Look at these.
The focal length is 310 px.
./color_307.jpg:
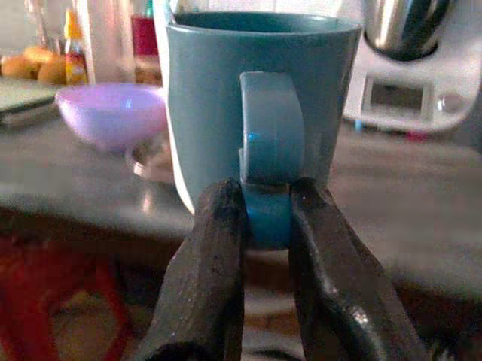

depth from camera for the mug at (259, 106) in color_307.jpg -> Roughly 8.4 centimeters.
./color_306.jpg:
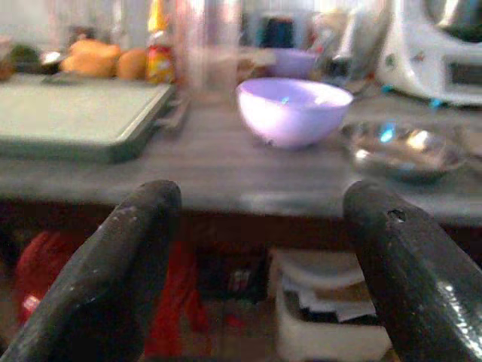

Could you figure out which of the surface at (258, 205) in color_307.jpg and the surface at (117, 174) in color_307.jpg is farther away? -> I think the surface at (117, 174) in color_307.jpg.
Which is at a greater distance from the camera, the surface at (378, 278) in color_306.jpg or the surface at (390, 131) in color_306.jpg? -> Probably the surface at (390, 131) in color_306.jpg.
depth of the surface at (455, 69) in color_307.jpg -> The surface at (455, 69) in color_307.jpg sits about 54.1 centimeters away.
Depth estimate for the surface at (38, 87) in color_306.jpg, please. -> Somewhere near 47.0 centimeters.
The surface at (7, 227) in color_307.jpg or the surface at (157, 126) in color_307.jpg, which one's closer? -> The surface at (7, 227) in color_307.jpg is nearer.
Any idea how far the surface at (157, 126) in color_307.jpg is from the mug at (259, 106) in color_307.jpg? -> I'd say 31.5 centimeters.
